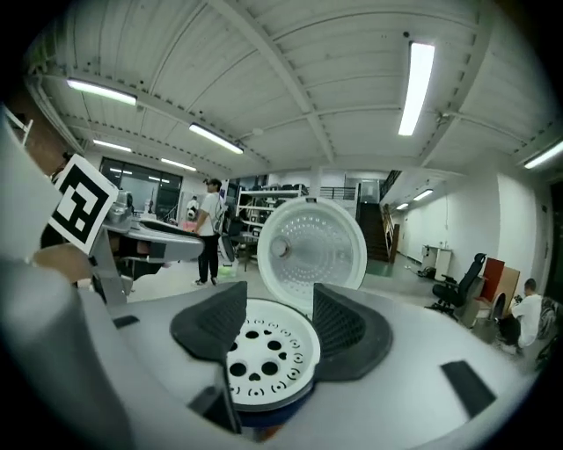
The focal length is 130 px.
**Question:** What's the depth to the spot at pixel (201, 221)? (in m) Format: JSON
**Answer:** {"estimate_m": 1.77}

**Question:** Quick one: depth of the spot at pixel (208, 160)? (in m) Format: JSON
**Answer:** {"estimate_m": 3.95}

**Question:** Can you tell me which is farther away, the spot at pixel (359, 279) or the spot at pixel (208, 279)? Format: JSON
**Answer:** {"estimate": "spot at pixel (208, 279)"}

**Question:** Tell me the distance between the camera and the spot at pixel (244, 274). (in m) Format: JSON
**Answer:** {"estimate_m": 2.50}

